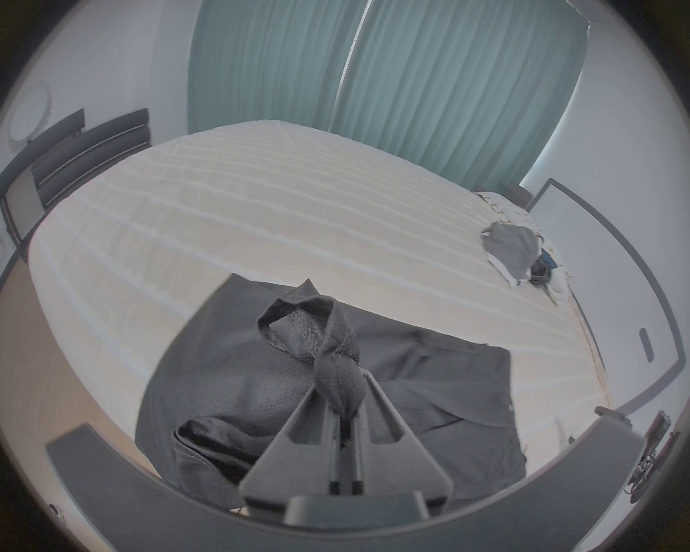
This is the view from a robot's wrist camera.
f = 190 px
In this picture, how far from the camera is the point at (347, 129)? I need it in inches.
49
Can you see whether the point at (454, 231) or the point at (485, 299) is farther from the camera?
point at (454, 231)
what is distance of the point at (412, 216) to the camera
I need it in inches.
18
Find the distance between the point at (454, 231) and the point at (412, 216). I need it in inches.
6
